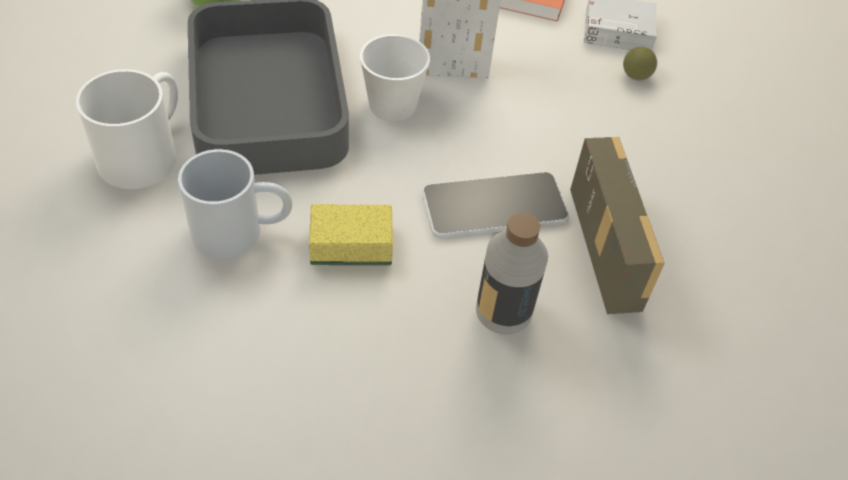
What's the span of the mug seen at (x=133, y=142) along its longest direction? Answer in inches. Roughly is fine.
5 in

2 in wide hole, the sponge seen at (x=350, y=234) pass or not
nope

From this photo, how wide is the mug seen at (x=133, y=142)? Answer in inches. Roughly is fine.
3 in

How far is the bin seen at (x=267, y=84) away from the mug seen at (x=133, y=142)? Answer in inches. Roughly is fine.
9 in

How much jaw opening does the bottle require? Answer in inches. Roughly is fine.
2 in

Can you tell how far the bottle is from the camera? Answer in inches. Roughly is fine.
32 in

